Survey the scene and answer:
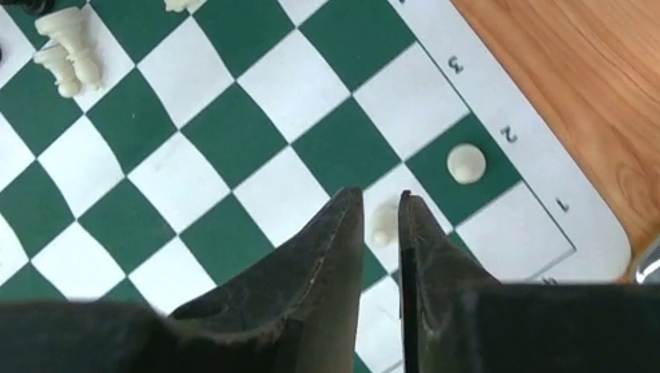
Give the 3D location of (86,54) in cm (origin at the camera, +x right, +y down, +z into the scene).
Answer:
(-11.1, -6.1, 27.4)

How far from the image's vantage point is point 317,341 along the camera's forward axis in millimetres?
79

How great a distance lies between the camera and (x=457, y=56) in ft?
0.761

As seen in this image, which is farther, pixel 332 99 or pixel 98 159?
pixel 98 159

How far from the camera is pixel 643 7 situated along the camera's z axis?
208 millimetres

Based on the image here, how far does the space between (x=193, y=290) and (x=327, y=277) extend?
0.705ft

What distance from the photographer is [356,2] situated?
0.238m

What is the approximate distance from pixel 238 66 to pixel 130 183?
8.1cm

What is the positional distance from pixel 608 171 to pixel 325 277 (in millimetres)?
180

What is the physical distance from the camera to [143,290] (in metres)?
0.302

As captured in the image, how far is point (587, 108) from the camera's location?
0.732 feet

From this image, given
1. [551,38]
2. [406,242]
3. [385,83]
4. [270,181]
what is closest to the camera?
[406,242]

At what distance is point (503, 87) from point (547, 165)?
1.48 inches

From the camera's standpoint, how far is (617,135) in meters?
0.222

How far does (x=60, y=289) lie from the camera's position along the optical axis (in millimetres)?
315

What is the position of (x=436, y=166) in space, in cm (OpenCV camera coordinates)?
(4.6, -0.9, 24.6)

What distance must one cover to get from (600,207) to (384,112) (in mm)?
100

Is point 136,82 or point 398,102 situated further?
point 136,82

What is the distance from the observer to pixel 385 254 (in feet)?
0.859

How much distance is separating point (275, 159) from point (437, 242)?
169mm

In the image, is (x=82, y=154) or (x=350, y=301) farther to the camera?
(x=82, y=154)

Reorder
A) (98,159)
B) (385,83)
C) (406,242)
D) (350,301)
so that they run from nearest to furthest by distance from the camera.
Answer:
(406,242) < (350,301) < (385,83) < (98,159)

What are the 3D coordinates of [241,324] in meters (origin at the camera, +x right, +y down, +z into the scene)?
(-0.010, 0.016, 0.071)
